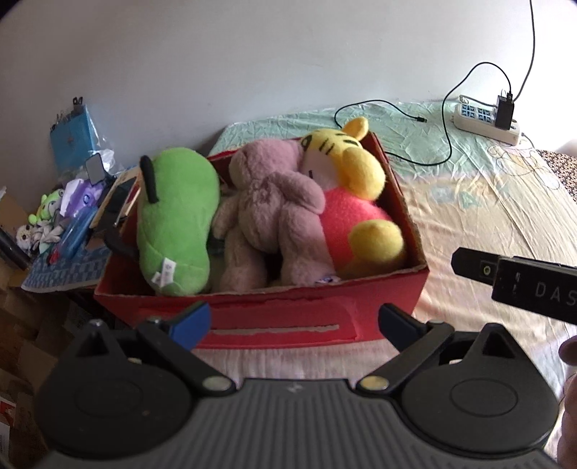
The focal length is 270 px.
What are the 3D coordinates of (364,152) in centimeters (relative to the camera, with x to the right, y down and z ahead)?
(5.3, -6.9, 20.1)

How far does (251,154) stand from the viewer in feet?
0.693

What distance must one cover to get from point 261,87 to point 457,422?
2.288ft

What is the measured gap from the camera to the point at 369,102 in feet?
1.958

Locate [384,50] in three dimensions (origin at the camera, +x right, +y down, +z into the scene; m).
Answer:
(0.206, -0.442, 0.490)

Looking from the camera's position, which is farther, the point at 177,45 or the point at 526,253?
the point at 177,45

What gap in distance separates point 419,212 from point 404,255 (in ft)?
0.677

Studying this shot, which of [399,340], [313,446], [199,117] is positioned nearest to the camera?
[313,446]

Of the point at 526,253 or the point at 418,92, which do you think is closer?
the point at 526,253

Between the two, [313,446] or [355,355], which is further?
[355,355]

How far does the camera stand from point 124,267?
0.803 ft

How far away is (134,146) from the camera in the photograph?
0.703 m

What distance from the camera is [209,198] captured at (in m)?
0.210

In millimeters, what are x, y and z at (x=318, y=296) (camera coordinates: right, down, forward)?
(14, 38, 175)

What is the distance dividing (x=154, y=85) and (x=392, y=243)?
726 mm

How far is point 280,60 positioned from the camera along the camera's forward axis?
529 millimetres

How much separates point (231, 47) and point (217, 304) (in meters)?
0.600

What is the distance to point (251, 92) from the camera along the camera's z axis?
0.596 metres

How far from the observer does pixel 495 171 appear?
374mm

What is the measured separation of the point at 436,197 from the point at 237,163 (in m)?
0.298

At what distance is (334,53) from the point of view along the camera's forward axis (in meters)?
0.510

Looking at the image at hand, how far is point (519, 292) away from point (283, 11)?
25.31 inches

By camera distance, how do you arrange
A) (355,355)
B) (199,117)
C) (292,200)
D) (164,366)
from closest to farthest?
(164,366) → (292,200) → (355,355) → (199,117)
